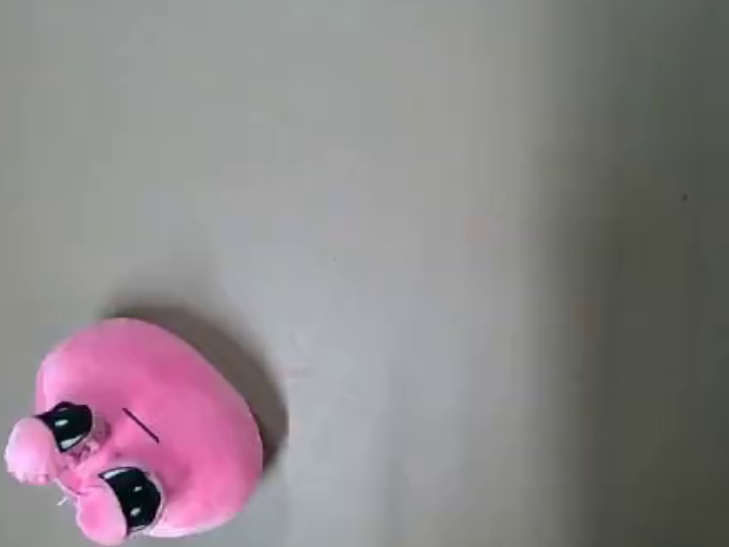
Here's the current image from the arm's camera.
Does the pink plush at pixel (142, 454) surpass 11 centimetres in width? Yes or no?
yes
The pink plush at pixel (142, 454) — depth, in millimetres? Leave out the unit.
470
